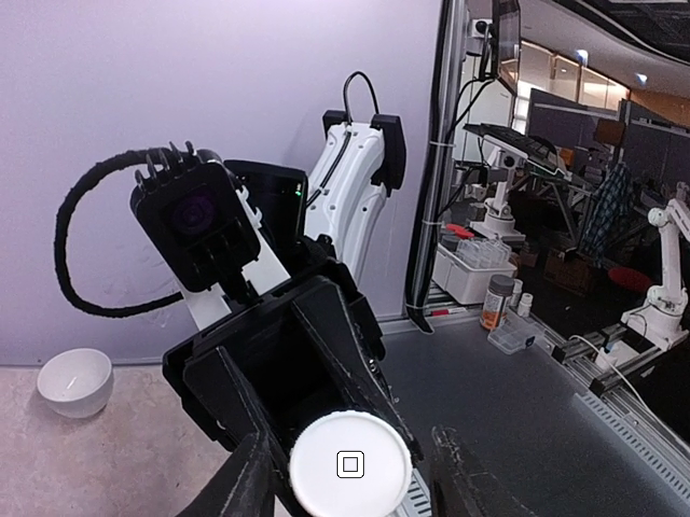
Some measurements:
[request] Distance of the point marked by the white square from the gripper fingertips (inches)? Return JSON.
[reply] {"value_in": 0.8}
